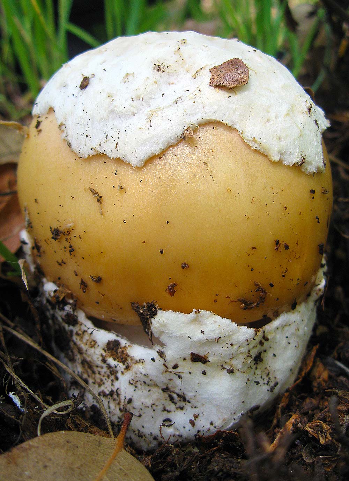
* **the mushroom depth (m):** 0.12
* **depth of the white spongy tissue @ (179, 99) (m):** 0.13
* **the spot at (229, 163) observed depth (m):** 0.12
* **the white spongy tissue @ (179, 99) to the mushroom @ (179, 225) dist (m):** 0.03
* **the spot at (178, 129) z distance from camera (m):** 0.12
